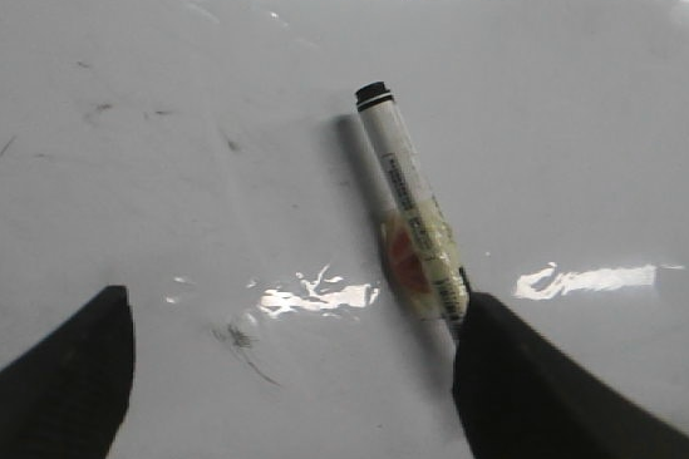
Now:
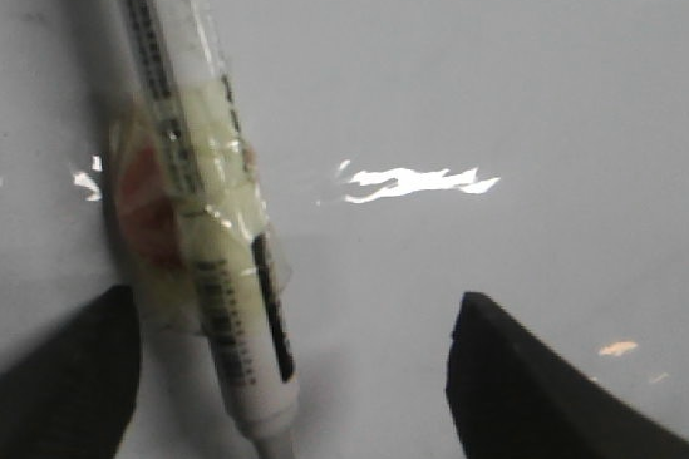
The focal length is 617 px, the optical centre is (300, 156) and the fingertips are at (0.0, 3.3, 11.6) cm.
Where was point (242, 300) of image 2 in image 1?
[459, 296]
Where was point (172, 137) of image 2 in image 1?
[416, 225]
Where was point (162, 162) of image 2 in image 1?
[412, 237]
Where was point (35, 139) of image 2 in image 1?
[351, 235]
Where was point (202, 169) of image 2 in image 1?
[431, 238]
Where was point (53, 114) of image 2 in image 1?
[356, 224]
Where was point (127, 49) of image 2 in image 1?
[388, 191]
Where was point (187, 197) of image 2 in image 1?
[426, 252]
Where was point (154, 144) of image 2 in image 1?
[407, 230]
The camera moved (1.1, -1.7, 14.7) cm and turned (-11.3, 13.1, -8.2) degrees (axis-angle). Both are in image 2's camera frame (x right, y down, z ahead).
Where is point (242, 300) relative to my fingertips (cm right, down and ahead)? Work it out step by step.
Match in image 1: (459, 296)
Lens distortion: small
With the camera's turn undone = (459, 296) rotated by (11.3, -13.1, 8.2) degrees = (301, 180)
Parallax in y = 180 - 300 = -120 px
Pixels from centre = 180 - 156 = 24 px
Depth = (focal length * move down - pixels from centre * move ahead) / parallax = (617 * (-1.7) - 24 * 14.7) / (-120) = (-1048.9 - 352.8) / (-120) = -1401.7 / (-120) = 11.7 cm
Right of the camera = (x - centre x) * depth / focal length = (242 - 300) * 11.7 / 617 = -1.1 cm
Down from the camera = (y - centre y) * depth / focal length = (300 - 156) * 11.7 / 617 = 2.7 cm
Offset = (right, down, depth) - fingertips = (-1.1, 2.7, 11.7) - (0.0, 3.3, 11.6) = (-1.1, -0.6, 0.1) cm
Between the fingers? yes
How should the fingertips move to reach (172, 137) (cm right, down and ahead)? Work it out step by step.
Match in image 1: (416, 225)
Lens distortion: small
With the camera's turn undone = (416, 225) rotated by (11.3, -13.1, 8.2) degrees = (271, 108)
Parallax in x = 271 - 172 = 99 px
Pixels from centre = 271 - 300 = -29 px
Depth = (focal length * move right - pixels from centre * move ahead) / parallax = (617 * 1.1 - (-29) * 14.7) / 99 = (678.7 - (-426.3)) / 99 = 1105 / 99 = 11.2 cm
Right of the camera = (x - centre x) * depth / focal length = (172 - 300) * 11.2 / 617 = -2.3 cm
Down from the camera = (y - centre y) * depth / focal length = (137 - 156) * 11.2 / 617 = -0.3 cm
Offset = (right, down, depth) - fingertips = (-2.3, -0.3, 11.2) - (0.0, 3.3, 11.6) = (-2.3, -3.6, -0.4) cm
Between the fingers? no
